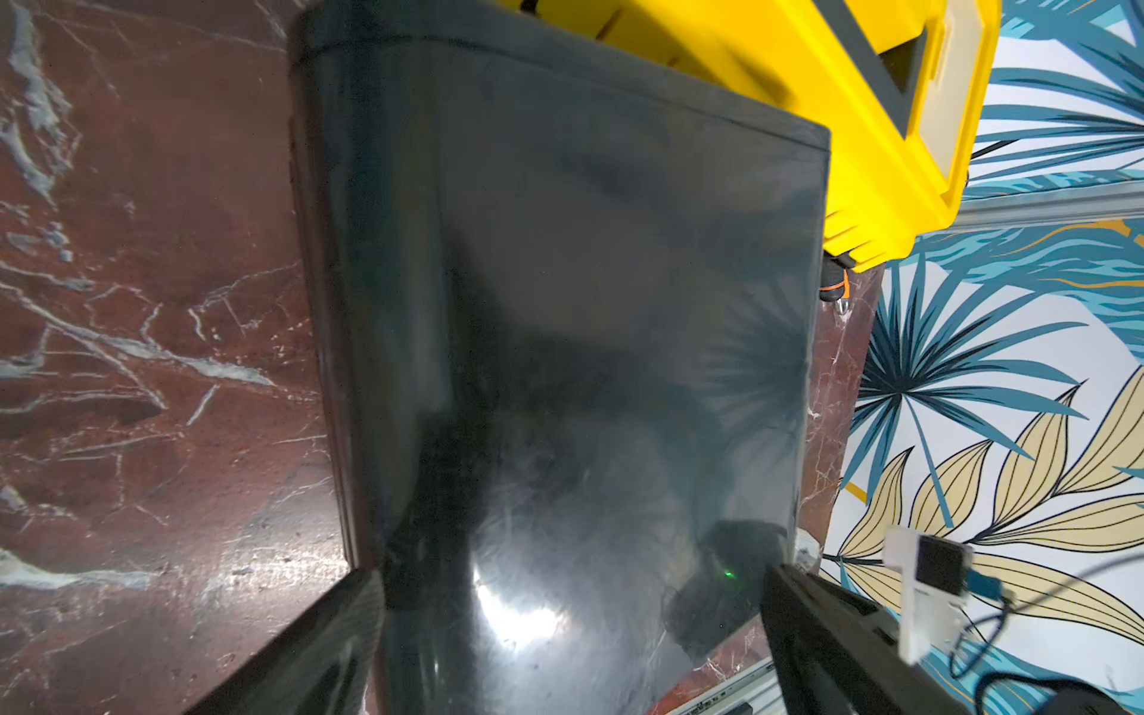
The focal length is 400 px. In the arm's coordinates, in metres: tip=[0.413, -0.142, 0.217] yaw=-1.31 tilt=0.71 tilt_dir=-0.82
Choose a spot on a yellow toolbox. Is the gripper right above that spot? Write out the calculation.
Yellow toolbox: at (876, 68)
Where the gripper would land: (544, 557)
Error right in the image ≈ 0.186 m
Error up in the image ≈ 0.161 m
Image right, in the arm's axes = (cos(yaw), sin(yaw)) = (cos(-1.31), sin(-1.31)) = (0.258, -0.966)
Image up, in the arm's axes = (-sin(yaw), cos(yaw)) = (0.966, 0.258)
Move = error right · image right + error up · image up = 0.186 · (0.258, -0.966) + 0.161 · (0.966, 0.258) = (0.204, -0.138) m
Goal = tip + move = (0.413, -0.142) + (0.204, -0.138) = (0.617, -0.280) m
Distance to move = √(0.204² + (-0.138)²) = 0.246 m
Lined up (within 0.02 m)? 0.246 ≥ 0.02, so no
